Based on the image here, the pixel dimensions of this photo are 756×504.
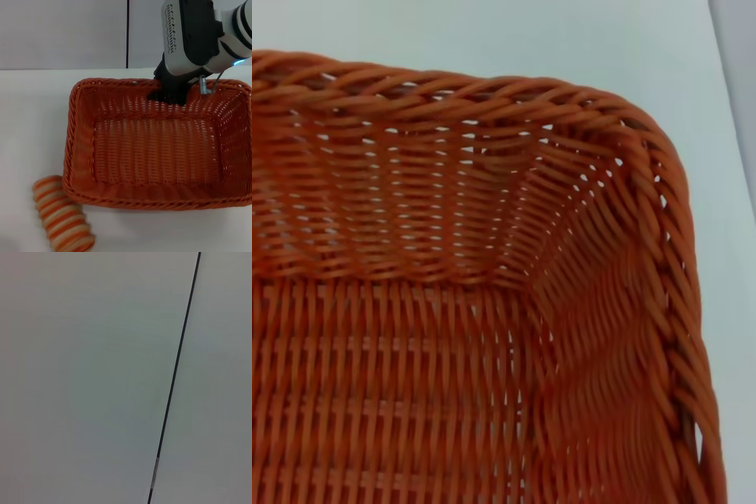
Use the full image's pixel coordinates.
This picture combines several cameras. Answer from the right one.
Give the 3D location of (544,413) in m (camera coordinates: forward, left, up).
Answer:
(0.286, -0.018, -0.073)

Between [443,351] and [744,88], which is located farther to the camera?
[744,88]

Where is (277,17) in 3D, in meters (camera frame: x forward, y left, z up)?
(0.355, 0.125, 0.130)

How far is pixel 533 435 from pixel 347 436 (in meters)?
0.082

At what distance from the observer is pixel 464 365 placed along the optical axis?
29.8 cm

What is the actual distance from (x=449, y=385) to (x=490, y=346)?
2.7cm

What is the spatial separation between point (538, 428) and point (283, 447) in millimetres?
111

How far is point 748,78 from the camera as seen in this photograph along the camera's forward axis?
403 millimetres

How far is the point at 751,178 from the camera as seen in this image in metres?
0.386

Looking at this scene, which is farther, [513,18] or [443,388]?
[513,18]

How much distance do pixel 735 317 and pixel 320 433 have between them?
0.216 metres

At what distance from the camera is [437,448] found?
280 millimetres

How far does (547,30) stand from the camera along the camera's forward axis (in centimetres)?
39.3

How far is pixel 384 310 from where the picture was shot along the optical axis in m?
0.305

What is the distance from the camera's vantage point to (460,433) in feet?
0.935

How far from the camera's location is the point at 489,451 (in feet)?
0.930
